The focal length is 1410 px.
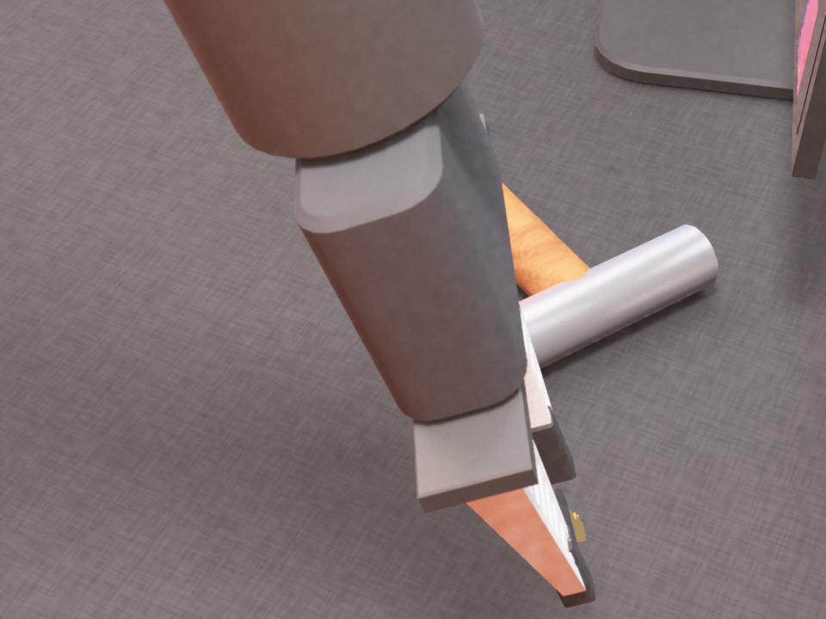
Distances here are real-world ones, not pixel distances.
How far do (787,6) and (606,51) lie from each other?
99 millimetres

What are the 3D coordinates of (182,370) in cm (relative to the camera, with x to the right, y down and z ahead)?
(-8.8, 2.4, 54.1)

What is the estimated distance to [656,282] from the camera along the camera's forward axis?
21.35 inches

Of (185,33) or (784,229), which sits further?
(784,229)

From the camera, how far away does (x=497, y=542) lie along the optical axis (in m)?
0.49

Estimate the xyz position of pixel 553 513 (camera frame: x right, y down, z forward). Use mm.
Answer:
(33, 48, 335)

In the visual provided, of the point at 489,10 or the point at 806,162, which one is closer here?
the point at 806,162

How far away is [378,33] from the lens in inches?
9.63

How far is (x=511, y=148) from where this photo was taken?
0.63m

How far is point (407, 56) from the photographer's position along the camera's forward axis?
0.821ft

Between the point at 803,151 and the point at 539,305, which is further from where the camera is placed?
the point at 539,305

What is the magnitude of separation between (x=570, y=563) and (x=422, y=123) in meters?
0.13

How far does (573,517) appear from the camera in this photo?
0.39 m

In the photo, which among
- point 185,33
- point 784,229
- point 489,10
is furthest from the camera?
point 489,10

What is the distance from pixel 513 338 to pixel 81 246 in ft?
1.14

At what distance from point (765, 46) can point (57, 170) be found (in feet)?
1.09

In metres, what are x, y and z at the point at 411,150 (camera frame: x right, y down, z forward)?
(0.000, -0.029, 0.257)

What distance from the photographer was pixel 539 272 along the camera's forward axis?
1.793 ft

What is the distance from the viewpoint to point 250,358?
1.789 feet

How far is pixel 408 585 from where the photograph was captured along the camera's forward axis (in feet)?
1.55

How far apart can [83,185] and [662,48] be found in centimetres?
27.6

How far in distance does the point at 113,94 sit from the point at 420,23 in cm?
43.9

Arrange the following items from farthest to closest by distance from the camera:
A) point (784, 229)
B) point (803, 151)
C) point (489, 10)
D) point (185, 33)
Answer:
point (489, 10), point (784, 229), point (803, 151), point (185, 33)
